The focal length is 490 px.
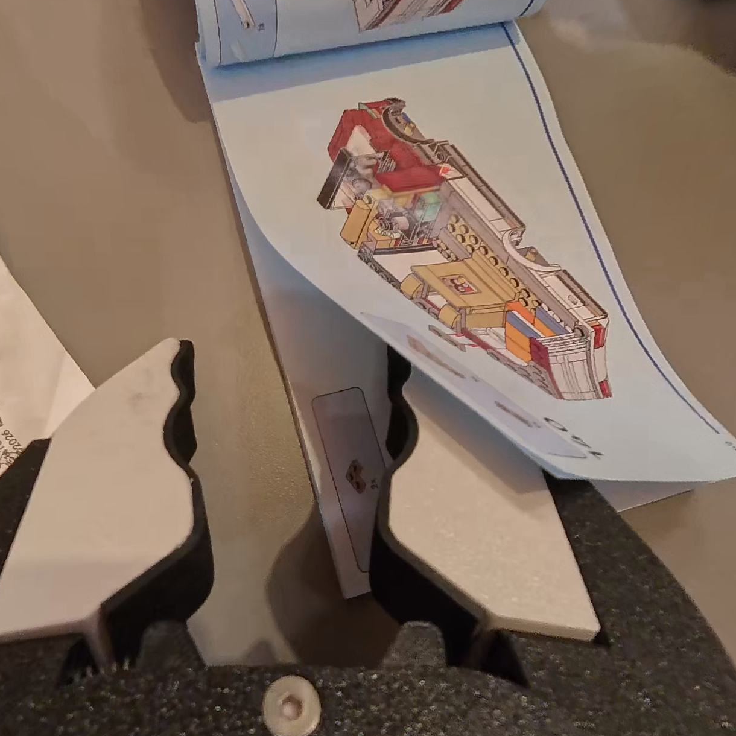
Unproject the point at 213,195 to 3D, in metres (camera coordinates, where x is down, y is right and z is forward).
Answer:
(-0.060, -0.055, 0.165)

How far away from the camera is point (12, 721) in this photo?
0.043 m

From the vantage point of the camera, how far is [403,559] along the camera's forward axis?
70mm

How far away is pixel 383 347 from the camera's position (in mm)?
164

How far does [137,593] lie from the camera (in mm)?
60

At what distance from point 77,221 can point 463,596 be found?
0.524 feet

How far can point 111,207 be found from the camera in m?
0.155

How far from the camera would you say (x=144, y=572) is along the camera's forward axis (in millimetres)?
62

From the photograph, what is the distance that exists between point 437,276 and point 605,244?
0.217ft

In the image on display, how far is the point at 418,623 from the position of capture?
6.1cm

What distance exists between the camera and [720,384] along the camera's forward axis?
0.640ft

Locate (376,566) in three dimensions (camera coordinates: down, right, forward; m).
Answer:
(0.031, 0.001, 0.076)

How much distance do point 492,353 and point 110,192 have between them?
14.1 cm

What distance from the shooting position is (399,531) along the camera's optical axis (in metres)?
0.074

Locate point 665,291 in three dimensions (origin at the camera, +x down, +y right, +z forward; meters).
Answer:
(-0.028, 0.107, 0.199)

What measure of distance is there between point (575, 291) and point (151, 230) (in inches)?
5.88
